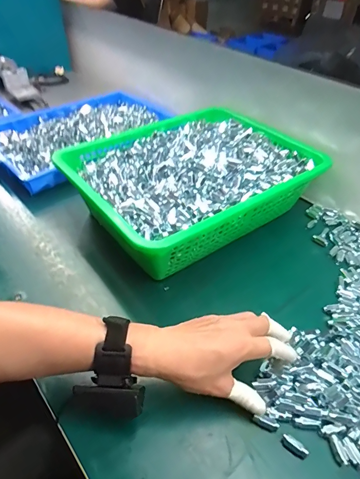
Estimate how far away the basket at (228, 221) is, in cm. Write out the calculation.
Edges: (127, 253), (317, 150)
Real size: about 38.7 cm
Size in pixels = sqrt((317 - 127)^2 + (253 - 150)^2) = 216 px
Focal length: about 350 px
Distance from the camera = focal length * real size / size in pixels = 350 * 38.7 / 216 = 62.7 cm
